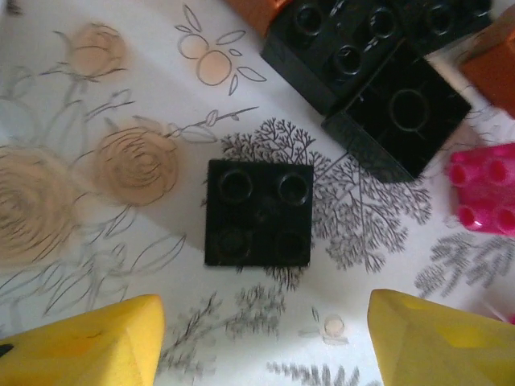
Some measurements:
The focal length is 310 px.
The left/right gap between the gripper fingers and the black lego at (x=260, y=201) measures 0.002m to the left.
The up/down move of the end effector in its own frame that lines it up with the pink lego at (x=481, y=173) is 0.032m up.
From the hand's current position, the pink lego at (x=481, y=173) is to the right.
